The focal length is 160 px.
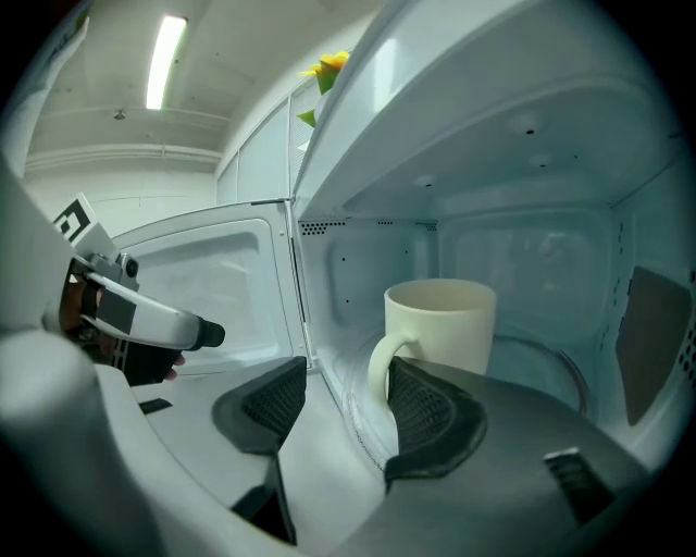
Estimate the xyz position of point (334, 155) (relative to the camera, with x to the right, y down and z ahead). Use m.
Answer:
(-0.006, -0.058, 0.068)

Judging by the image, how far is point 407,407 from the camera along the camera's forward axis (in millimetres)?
68

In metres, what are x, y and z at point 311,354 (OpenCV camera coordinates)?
(-0.051, 0.110, 0.217)

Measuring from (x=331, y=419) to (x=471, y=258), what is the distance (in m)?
0.316

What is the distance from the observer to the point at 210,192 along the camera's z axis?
2.013m

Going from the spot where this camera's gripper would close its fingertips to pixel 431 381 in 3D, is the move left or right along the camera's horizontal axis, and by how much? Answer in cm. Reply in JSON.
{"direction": "right", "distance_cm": 4.2}

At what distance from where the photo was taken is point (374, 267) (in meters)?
0.267

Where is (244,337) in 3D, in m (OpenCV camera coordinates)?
(-0.142, 0.085, 0.197)

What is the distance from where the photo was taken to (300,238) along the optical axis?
0.191 m

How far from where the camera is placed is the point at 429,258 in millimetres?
297

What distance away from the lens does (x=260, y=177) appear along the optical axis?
128.3cm

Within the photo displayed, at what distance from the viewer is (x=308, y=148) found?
95 millimetres

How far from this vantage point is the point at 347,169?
0.072m

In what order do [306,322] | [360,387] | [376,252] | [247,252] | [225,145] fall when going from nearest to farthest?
[360,387] → [247,252] → [306,322] → [376,252] → [225,145]

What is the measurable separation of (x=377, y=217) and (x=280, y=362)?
210 millimetres

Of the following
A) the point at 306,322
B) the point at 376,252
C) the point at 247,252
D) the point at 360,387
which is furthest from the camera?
the point at 376,252

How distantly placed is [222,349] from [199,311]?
6.2 cm

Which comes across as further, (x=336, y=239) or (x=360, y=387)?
(x=336, y=239)

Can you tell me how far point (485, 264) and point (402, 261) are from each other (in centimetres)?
14.1

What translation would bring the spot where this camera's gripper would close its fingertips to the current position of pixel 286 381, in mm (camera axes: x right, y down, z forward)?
(-23, -1, -35)

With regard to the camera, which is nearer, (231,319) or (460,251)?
(231,319)

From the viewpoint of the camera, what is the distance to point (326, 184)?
8.9cm

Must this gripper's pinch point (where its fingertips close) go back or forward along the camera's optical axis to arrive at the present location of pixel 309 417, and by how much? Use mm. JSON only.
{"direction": "forward", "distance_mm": 47}

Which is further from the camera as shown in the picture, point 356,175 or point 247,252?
point 247,252

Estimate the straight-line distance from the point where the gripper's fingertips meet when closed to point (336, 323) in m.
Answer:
0.128

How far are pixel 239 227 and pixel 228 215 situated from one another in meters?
0.021

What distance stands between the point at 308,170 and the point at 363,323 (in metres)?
0.222
